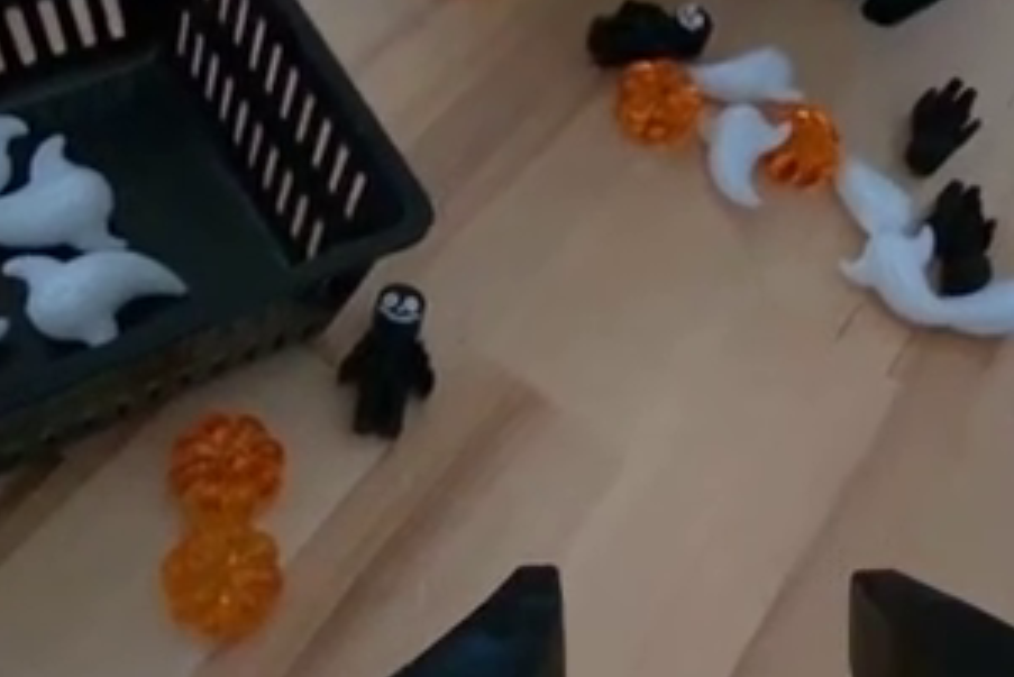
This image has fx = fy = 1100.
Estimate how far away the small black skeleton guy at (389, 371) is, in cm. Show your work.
Physical size ≈ 3.4 cm
Opposite edges: (355, 433), (427, 303)
Apparent size = sqrt((427 - 355)^2 + (433 - 303)^2) = 149 px
Depth = focal length * physical size / apparent size = 1100 * 3.4 / 149 = 25.1 cm
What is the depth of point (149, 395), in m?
0.225
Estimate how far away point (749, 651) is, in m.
0.251
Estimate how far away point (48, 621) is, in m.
0.211
